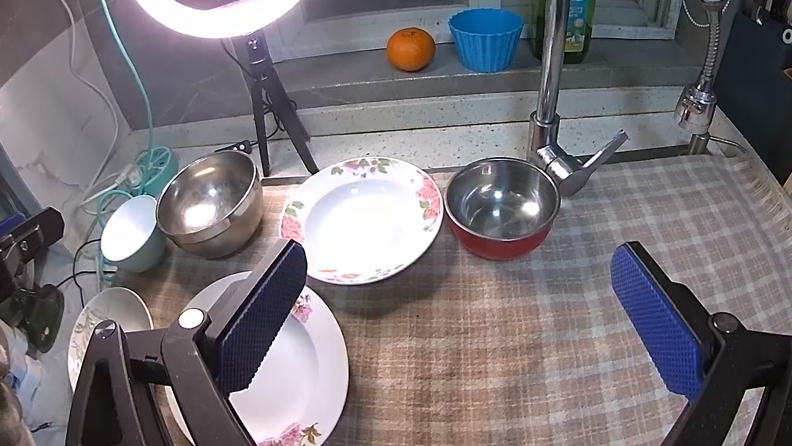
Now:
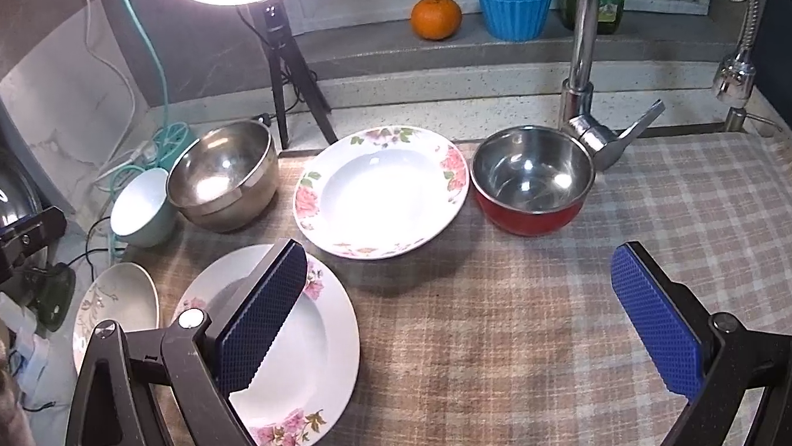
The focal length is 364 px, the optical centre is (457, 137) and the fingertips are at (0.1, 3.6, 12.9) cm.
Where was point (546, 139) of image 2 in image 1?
[514, 169]
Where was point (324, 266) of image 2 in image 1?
[311, 291]
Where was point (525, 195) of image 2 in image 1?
[495, 222]
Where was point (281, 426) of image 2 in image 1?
[280, 440]
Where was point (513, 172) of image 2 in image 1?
[483, 201]
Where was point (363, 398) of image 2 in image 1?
[353, 412]
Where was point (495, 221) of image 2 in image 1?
[468, 247]
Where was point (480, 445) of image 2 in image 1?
out of view
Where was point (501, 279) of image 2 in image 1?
[475, 300]
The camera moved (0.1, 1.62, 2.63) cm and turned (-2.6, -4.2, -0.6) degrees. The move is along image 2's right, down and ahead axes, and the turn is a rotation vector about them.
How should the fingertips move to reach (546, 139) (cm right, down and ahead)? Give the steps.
Same point in image 1: (514, 169)
Lens distortion: too large to triangulate
Depth ≈ 35.5 cm
Right of the camera = (x - centre x) × depth / focal length = (546 - 457) × 35.5 / 364 = 8.7 cm
Down from the camera = (y - centre y) × depth / focal length = (139 - 137) × 35.5 / 364 = 0.2 cm
From the fingertips = (right, down, depth) - fingertips = (8.7, 0.2, 35.5) - (0.1, 3.6, 12.9) = (8.6, -3.4, 22.6) cm
Between the fingers? no
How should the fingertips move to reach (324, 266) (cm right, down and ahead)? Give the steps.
Same point in image 1: (311, 291)
Lens distortion: too large to triangulate
Depth ≈ 28.8 cm
Right of the camera ≈ -11.6 cm
Down from the camera ≈ 11.2 cm
From the fingertips = (right, down, depth) - fingertips = (-11.6, 11.2, 28.8) - (0.1, 3.6, 12.9) = (-11.7, 7.6, 15.9) cm
Between the fingers? no
